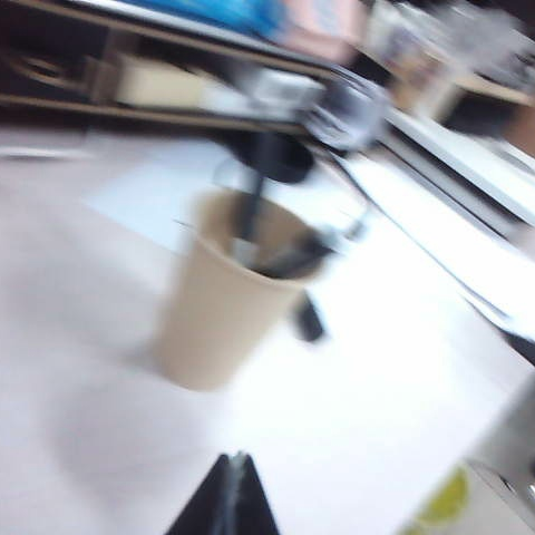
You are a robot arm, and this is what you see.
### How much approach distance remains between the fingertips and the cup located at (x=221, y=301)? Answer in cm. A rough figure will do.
Looks like 13cm.

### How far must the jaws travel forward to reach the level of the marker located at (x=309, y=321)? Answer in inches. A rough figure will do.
9in more.

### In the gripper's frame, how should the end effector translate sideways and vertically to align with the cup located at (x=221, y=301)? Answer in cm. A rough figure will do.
Move the gripper 2cm to the left and 5cm down.

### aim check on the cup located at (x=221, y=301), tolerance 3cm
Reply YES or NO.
NO.

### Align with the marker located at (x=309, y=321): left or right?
right

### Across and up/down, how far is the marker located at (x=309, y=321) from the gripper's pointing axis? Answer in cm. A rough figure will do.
Go 2cm to the right and 12cm down.

